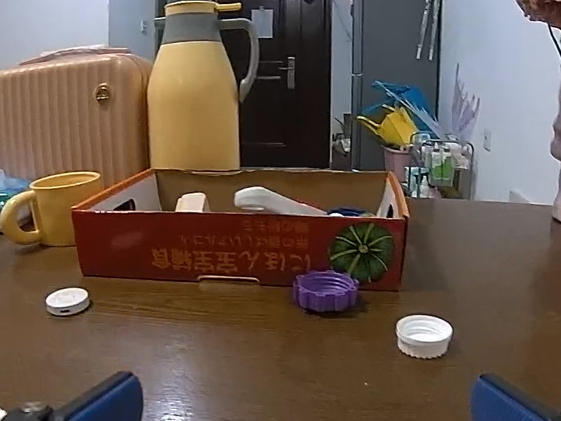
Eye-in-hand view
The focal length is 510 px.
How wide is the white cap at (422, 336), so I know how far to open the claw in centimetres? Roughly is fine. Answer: 4cm
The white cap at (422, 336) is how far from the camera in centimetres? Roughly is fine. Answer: 35cm
